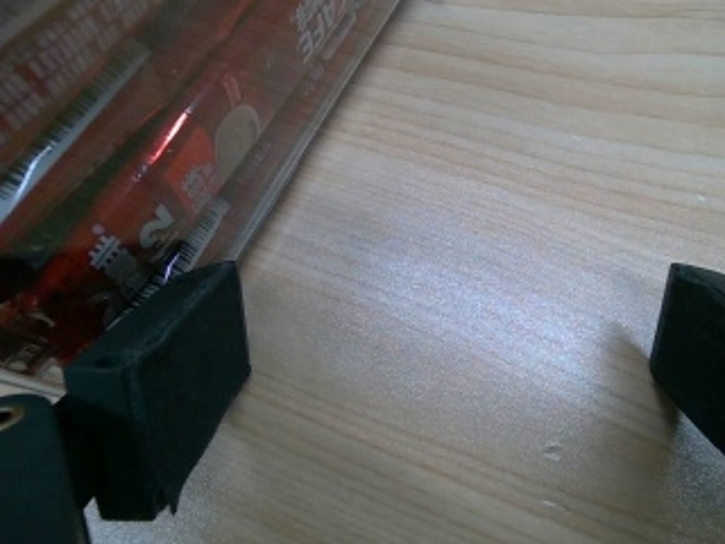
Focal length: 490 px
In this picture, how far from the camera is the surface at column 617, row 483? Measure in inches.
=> 4.2
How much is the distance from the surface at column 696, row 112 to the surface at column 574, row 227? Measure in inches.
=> 2.3
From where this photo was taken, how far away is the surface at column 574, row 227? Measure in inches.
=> 5.3
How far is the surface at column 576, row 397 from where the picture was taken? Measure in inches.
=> 4.6
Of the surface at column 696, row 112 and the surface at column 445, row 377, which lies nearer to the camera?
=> surface at column 445, row 377
